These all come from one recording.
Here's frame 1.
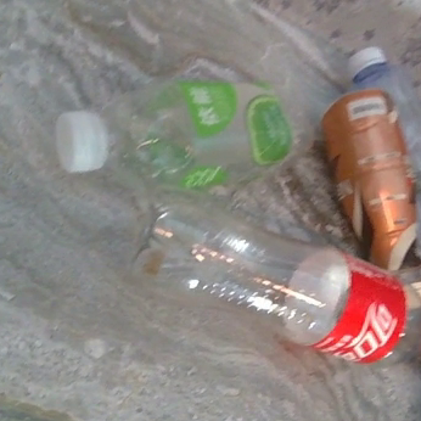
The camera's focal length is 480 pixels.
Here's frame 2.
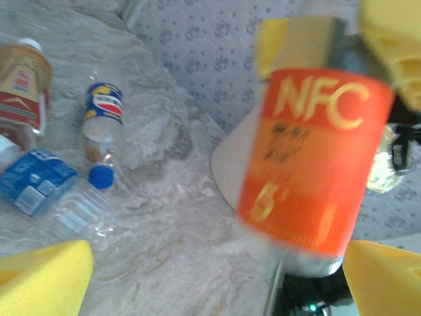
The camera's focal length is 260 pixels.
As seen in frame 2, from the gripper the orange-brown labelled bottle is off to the left.
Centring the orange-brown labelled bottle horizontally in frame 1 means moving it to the left.
